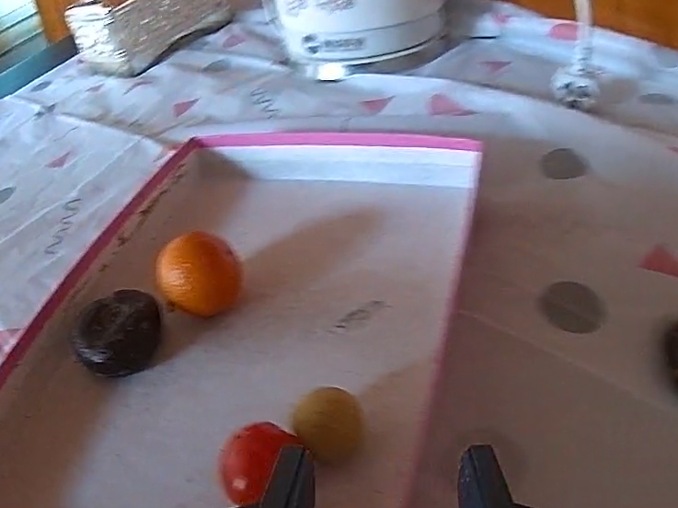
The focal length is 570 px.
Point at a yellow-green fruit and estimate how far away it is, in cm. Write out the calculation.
Position in the image: (328, 417)
Edge pixels: (305, 395), (356, 450)
Size in the image = sqrt((356 - 305)**2 + (450 - 395)**2) = 75 px
Actual size ~ 2.6 cm
Distance = focal length * actual size / size in the image = 570 * 2.6 / 75 = 19.8 cm
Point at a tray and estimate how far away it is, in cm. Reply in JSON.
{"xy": [73, 483], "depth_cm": 20.0}
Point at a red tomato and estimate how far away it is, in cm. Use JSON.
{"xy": [247, 463], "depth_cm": 17.5}
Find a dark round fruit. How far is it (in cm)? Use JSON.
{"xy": [119, 329], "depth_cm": 22.8}
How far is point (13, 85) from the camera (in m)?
0.639
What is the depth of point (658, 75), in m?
0.393
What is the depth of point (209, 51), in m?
0.547
